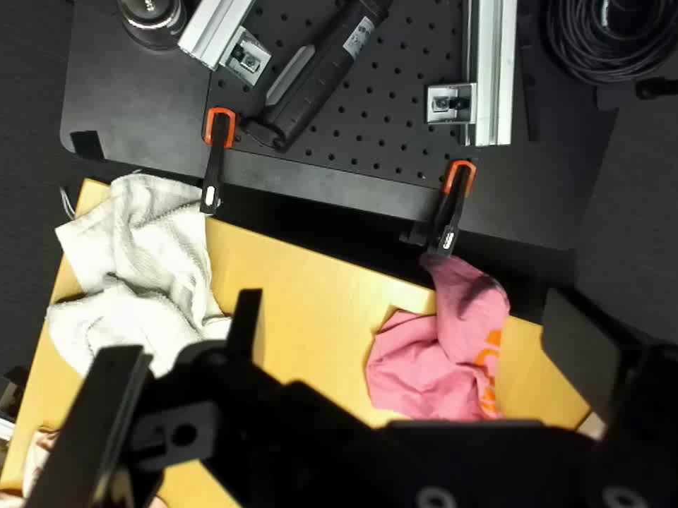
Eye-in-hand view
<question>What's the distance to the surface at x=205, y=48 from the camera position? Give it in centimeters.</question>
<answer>50.0 centimeters</answer>
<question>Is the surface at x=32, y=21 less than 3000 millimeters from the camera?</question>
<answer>yes</answer>
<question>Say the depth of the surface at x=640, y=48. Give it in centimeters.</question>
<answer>57.9 centimeters</answer>
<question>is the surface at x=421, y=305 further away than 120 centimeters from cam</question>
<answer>no</answer>
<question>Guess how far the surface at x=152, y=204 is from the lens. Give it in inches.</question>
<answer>22.8 inches</answer>
